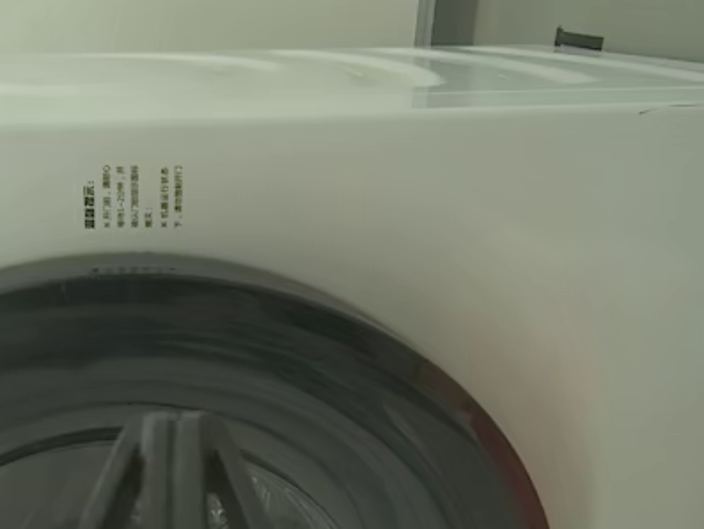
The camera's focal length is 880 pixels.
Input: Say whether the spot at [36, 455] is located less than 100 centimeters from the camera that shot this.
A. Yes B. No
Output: A
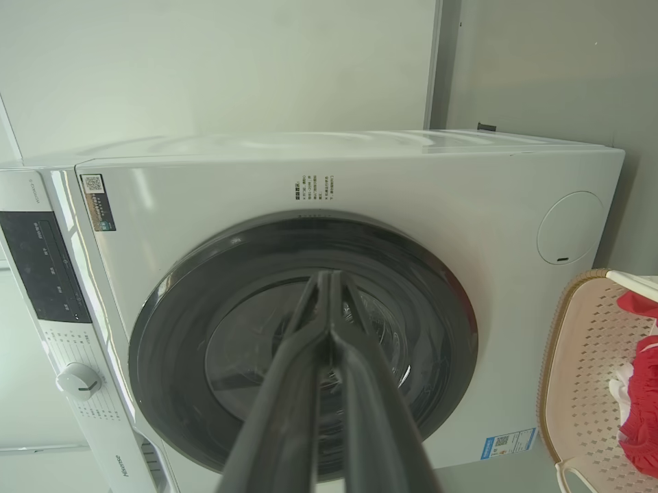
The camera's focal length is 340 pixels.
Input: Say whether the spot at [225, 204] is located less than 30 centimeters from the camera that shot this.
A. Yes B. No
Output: B
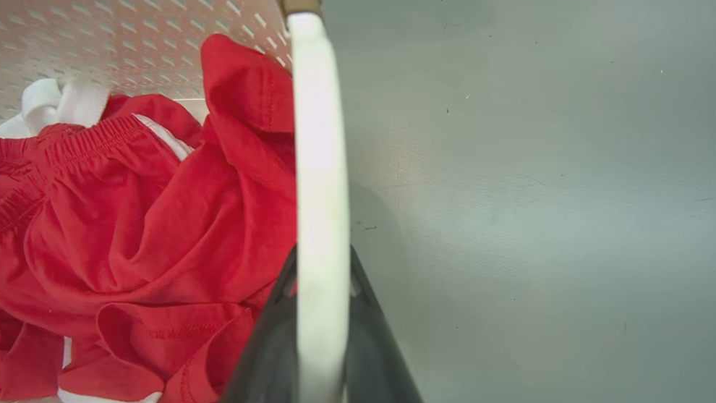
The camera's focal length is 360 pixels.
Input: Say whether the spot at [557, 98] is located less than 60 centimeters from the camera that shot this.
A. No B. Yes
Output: B
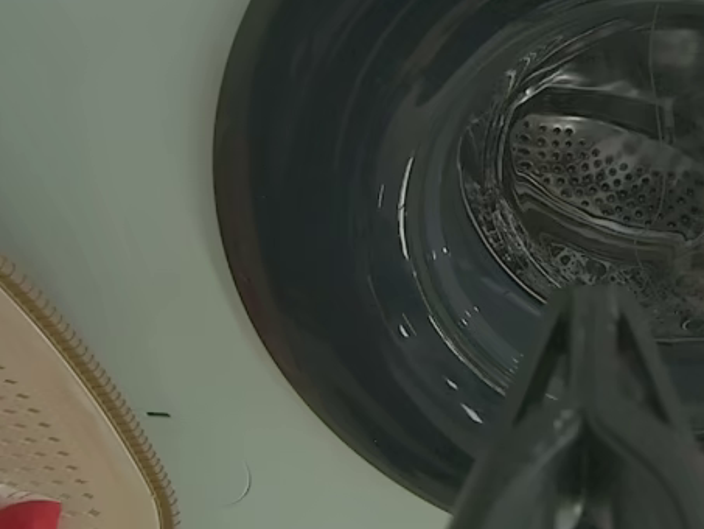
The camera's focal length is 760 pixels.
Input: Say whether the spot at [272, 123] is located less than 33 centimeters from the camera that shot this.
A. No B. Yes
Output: A
